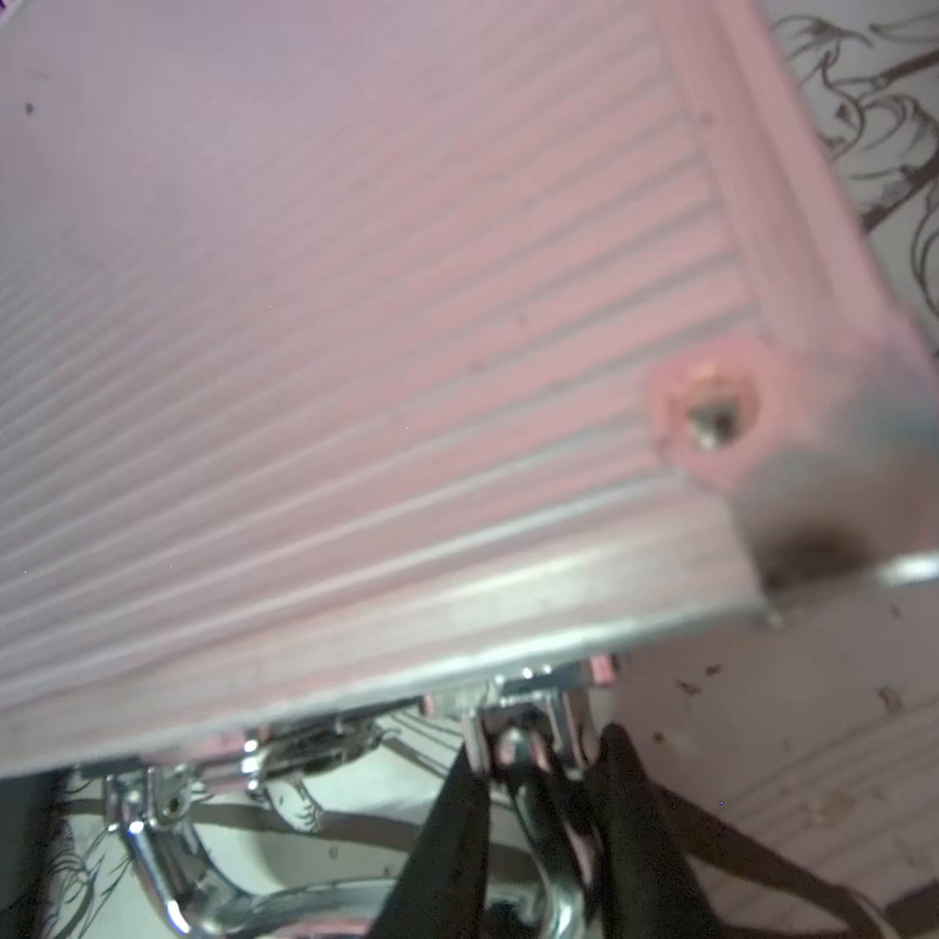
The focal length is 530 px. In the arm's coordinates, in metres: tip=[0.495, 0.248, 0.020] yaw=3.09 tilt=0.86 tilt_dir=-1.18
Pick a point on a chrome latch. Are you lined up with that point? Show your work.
Chrome latch: at (520, 732)
Where the gripper would land if lowered vertically: (546, 761)
Offset right in the image ~ 0.002 m
Offset up in the image ~ 0.006 m
Image right, in the arm's axes = (cos(yaw), sin(yaw)) = (cos(3.09), sin(3.09)) = (-0.999, 0.052)
Image up, in the arm's axes = (-sin(yaw), cos(yaw)) = (-0.052, -0.999)
Move = offset right * image right + offset up * image up = 0.002 * (-0.999, 0.052) + 0.006 * (-0.052, -0.999) = (-0.002, -0.006) m
Target = tip + move = (0.495, 0.248) + (-0.002, -0.006) = (0.493, 0.242) m
Distance to move = sqrt((-0.002)**2 + (-0.006)**2) = 0.006 m
Lined up (within 0.02 m)? 0.006 < 0.02, so yes
